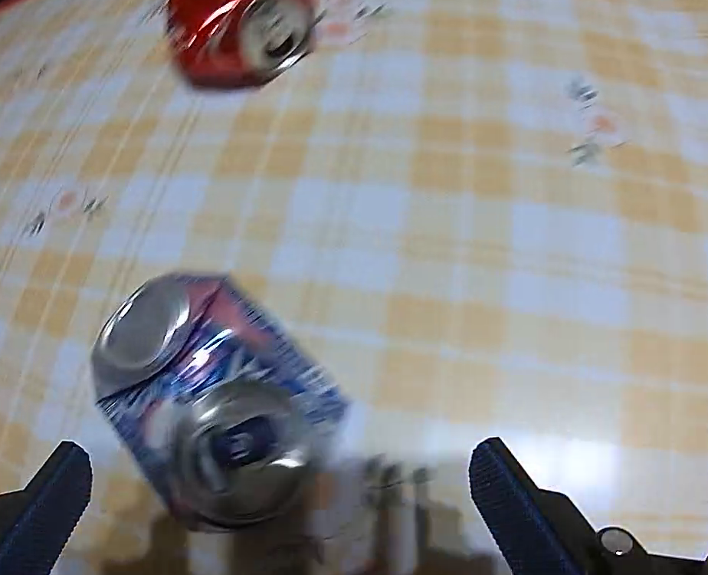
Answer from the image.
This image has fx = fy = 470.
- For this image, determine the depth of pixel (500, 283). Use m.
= 0.193
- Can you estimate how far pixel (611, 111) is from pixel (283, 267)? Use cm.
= 20.1
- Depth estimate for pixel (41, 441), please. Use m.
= 0.188
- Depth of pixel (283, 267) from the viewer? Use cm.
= 21.0
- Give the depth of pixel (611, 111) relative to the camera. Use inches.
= 8.8
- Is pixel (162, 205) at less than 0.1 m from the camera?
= no
